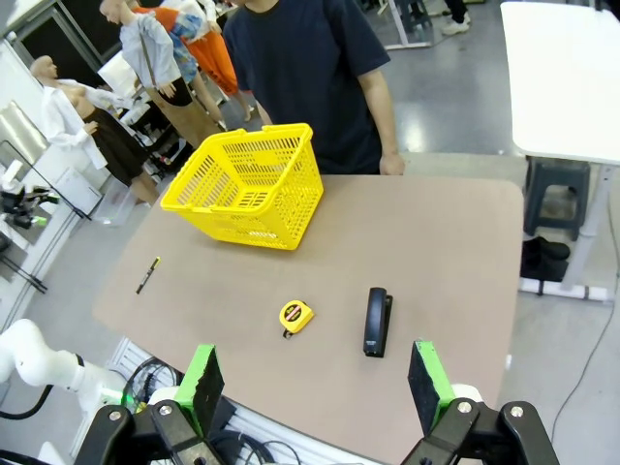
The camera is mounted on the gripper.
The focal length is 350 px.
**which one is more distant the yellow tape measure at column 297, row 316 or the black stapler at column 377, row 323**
I think the yellow tape measure.

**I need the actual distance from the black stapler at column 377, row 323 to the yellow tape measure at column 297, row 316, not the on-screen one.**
About 17.2 cm, straight-line.

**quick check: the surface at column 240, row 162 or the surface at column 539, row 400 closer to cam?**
That's the surface at column 240, row 162.

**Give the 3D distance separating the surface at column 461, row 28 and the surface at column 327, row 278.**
roughly 338.8 cm

